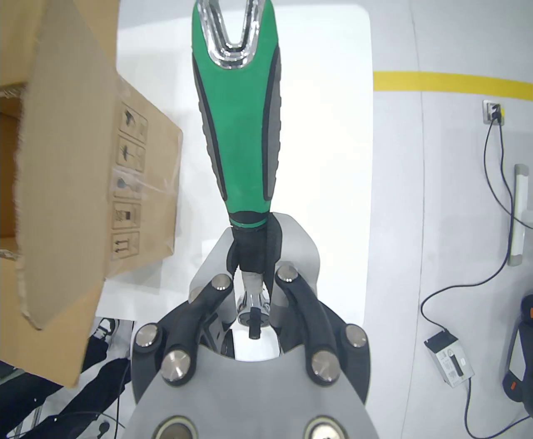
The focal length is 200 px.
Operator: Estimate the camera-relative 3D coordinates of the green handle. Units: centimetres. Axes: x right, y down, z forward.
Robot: -0.7, -3.8, 6.0
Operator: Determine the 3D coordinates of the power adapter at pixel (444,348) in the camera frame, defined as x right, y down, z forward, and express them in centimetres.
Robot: 79.2, 54.9, 81.9
